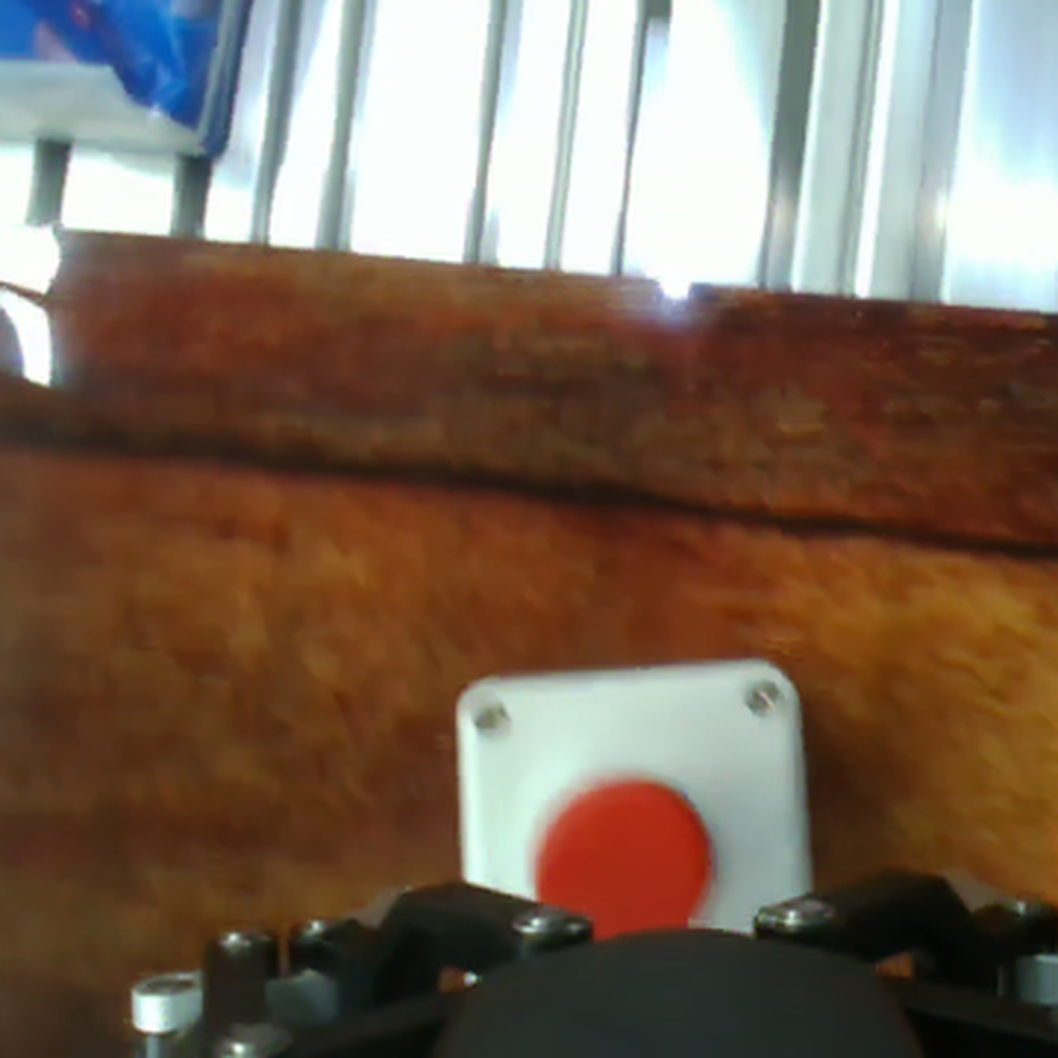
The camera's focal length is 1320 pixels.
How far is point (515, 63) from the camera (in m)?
0.360
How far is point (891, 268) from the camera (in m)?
0.353
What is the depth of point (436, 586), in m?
0.349
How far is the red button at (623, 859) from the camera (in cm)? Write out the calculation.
Physical size ≈ 3.2 cm
Endpoints: (539, 859), (709, 859)
Size in pixels = 709 - 539 = 170 px
Distance = focal length × physical size / size in pixels = 1320 × 3.2 / 170 = 24.8 cm
